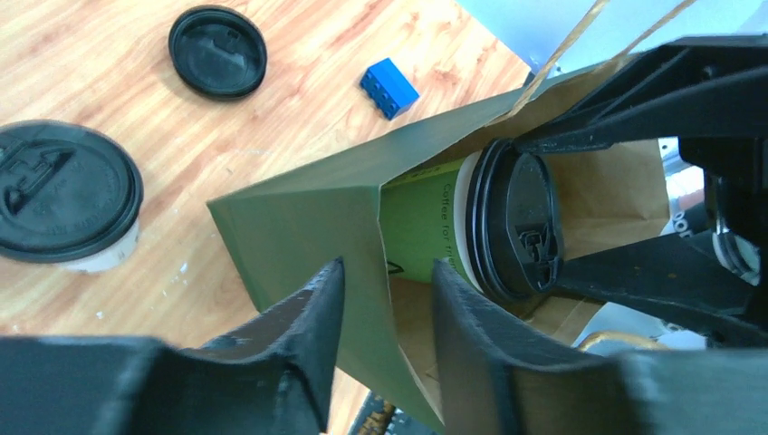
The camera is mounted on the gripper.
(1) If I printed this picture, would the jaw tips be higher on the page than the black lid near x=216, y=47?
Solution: no
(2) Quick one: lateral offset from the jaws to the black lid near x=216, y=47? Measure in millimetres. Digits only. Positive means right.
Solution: -180
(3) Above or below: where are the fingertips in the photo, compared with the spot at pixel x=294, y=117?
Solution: below
